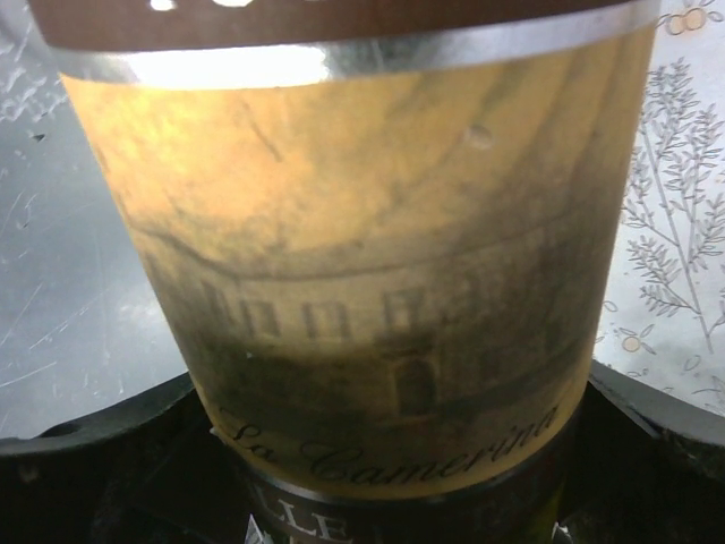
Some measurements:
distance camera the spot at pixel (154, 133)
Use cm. 5.2
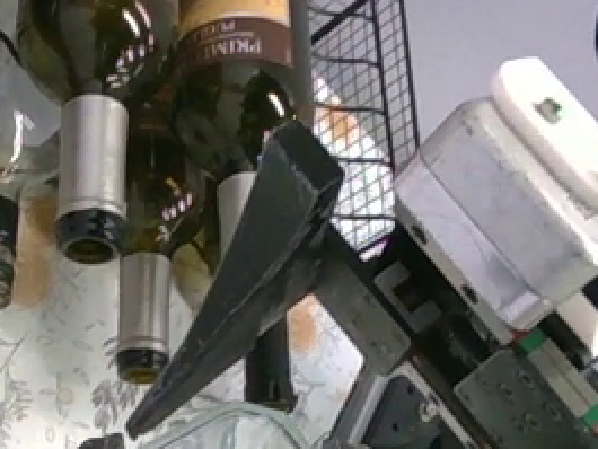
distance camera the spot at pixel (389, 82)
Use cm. 82.9
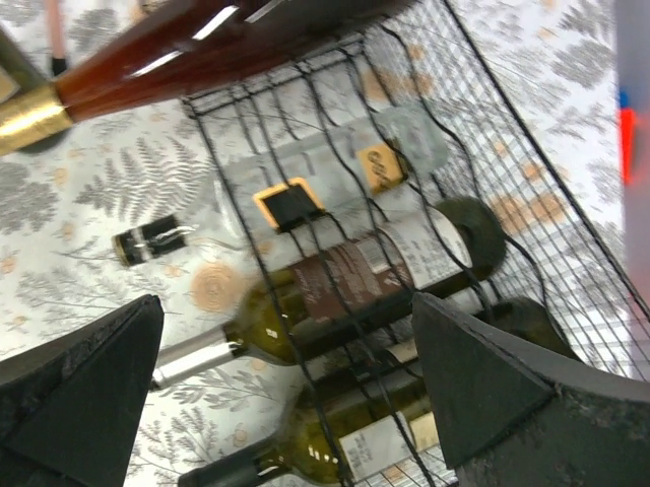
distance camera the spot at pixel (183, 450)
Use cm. 35.4
